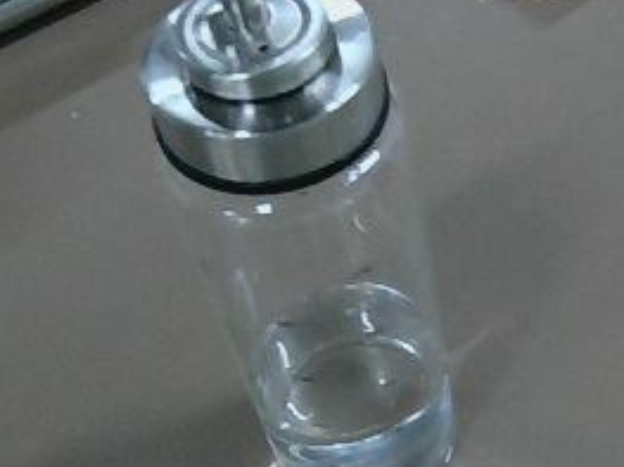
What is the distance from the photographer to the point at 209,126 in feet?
0.765

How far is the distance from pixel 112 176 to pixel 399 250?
0.695 ft

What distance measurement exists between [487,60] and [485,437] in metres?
0.176

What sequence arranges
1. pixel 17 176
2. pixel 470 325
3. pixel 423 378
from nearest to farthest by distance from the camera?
pixel 423 378, pixel 470 325, pixel 17 176

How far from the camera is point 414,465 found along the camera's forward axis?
334 mm

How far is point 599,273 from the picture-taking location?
38.7 cm

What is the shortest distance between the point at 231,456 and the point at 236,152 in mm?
166

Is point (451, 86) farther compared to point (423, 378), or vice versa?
point (451, 86)

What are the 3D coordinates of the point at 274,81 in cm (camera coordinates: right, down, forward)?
(-0.7, -3.0, 22.9)

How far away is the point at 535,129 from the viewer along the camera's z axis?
43.4 cm

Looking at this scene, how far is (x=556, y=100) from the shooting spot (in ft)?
1.448

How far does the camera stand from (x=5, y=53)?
51.8cm

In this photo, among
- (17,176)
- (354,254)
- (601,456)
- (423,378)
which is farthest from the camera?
(17,176)

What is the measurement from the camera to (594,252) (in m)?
0.392

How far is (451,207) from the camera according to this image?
0.418 meters

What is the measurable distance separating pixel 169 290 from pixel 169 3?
0.523ft

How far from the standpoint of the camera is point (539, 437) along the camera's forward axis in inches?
13.86

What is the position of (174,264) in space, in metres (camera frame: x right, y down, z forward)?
(-0.051, 0.012, 0.427)

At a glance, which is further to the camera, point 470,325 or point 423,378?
point 470,325

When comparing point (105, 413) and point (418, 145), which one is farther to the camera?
point (418, 145)

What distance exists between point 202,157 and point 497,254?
7.38 inches

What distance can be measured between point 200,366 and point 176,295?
0.034 metres

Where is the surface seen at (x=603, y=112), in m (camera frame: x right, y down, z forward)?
(0.116, -0.049, 0.433)
